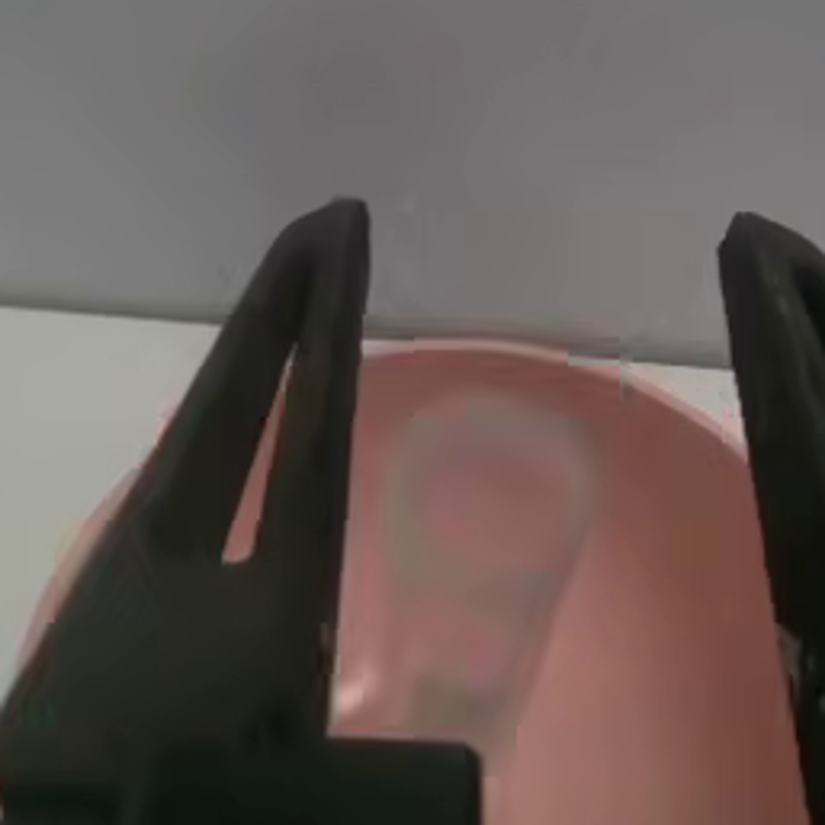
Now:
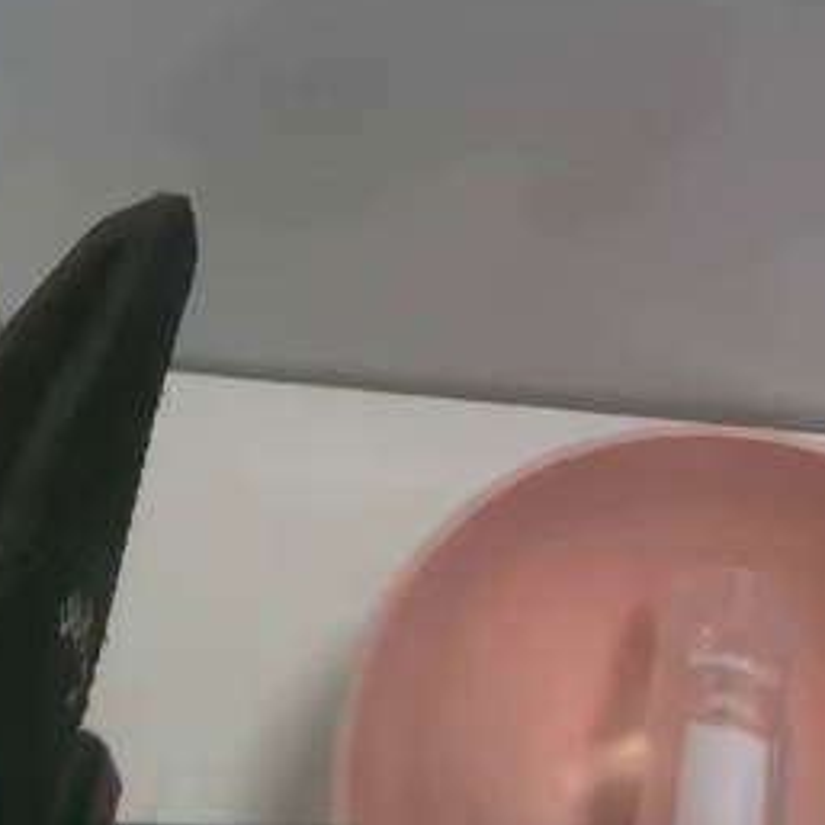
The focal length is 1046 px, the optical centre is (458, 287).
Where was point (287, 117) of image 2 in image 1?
[66, 41]
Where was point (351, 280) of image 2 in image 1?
[162, 211]
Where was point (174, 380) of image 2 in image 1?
[7, 316]
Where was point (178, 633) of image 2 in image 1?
out of view
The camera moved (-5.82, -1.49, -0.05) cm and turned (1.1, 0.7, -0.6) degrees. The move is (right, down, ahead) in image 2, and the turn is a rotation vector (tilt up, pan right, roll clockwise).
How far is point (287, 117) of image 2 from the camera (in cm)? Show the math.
In image 1: (66, 41)
Lens distortion: small
Without the rotation = (66, 41) rotated by (-1.1, -0.7, 0.6) degrees = (56, 57)
Shift in x = 56 - 287 = -231 px
Pixels from centre = 56 - 458 = -402 px
Depth = (focal length * move right - pixels from centre * move ahead) / shift = (1046 * (-5.82) - (-402) * (-0.05)) / (-231) = (-6087.72 - 20.1) / (-231) = -6107.82 / (-231) = 26.4 cm
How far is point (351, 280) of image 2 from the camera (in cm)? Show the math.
In image 1: (162, 211)
Lens distortion: small
Without the rotation = (162, 211) rotated by (-1.1, -0.7, 0.6) degrees = (149, 228)
Shift in x = 149 - 351 = -202 px
Pixels from centre = 149 - 458 = -309 px
Depth = (focal length * move right - pixels from centre * move ahead) / shift = (1046 * (-5.82) - (-309) * (-0.05)) / (-202) = (-6087.72 - 15.45) / (-202) = -6103.17 / (-202) = 30.2 cm
